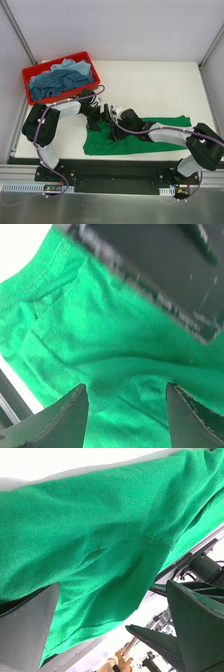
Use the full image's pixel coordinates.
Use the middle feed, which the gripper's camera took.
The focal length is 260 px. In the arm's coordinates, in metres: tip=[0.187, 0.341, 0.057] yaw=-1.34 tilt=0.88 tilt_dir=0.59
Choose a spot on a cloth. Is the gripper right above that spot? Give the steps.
Cloth: at (115, 348)
Going straight down, the gripper lands at: (150, 383)
Offset right in the image: about -0.029 m
Offset up in the image: about 0.024 m
Image right, in the arm's axes = (cos(yaw), sin(yaw)) = (cos(-1.34), sin(-1.34)) = (0.229, -0.973)
Image up, in the arm's axes = (-sin(yaw), cos(yaw)) = (0.973, 0.229)
Move = offset right * image right + offset up * image up = -0.029 * (0.229, -0.973) + 0.024 * (0.973, 0.229) = (0.017, 0.034) m
Target = tip + move = (0.187, 0.341) + (0.017, 0.034) = (0.204, 0.375) m
Distance to move = sqrt(0.017^2 + 0.034^2) = 0.038 m
Lined up (within 0.02 m)? 0.038 >= 0.02, so no
